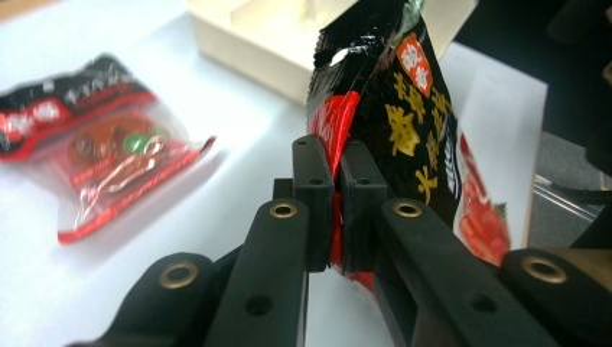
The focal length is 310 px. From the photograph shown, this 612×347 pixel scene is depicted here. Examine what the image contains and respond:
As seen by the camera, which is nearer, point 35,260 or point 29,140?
point 35,260

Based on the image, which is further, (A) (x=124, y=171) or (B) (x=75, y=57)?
(B) (x=75, y=57)

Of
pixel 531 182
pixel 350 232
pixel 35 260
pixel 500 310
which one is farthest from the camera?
pixel 531 182

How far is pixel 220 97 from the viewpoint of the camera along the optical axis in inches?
11.44

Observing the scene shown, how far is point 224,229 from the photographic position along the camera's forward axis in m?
0.218

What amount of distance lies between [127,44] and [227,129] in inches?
6.01

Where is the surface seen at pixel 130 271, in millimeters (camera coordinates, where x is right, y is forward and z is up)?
(-109, 194, -60)

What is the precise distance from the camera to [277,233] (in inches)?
2.70

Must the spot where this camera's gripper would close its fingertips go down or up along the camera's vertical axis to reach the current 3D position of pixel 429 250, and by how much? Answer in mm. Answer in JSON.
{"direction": "down", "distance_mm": 20}

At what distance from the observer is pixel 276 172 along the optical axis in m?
0.253

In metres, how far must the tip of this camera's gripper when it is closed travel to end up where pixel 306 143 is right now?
0.010

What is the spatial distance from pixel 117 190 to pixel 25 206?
63 millimetres

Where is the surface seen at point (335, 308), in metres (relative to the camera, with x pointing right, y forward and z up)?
(0.019, 0.200, -0.086)

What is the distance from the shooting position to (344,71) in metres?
0.129

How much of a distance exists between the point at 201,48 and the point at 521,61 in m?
0.428

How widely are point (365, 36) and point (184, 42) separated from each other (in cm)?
25.8

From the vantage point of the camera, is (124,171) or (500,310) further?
(124,171)

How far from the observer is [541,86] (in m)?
0.388

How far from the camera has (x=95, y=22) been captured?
32.7cm

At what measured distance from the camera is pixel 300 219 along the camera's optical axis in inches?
2.90

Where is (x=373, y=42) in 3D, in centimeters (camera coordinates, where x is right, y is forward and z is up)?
(2.9, 13.4, 5.6)

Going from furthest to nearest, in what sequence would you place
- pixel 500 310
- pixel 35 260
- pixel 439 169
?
pixel 35 260 → pixel 439 169 → pixel 500 310

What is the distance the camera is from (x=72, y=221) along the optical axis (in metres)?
0.189

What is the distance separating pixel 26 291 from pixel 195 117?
0.162 m

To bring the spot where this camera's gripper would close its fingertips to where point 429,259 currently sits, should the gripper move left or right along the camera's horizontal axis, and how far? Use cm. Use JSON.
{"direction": "right", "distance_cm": 1.9}

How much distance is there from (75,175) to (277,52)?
0.170 m

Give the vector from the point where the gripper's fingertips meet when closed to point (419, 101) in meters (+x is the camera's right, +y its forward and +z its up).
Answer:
(0.051, 0.045, 0.030)
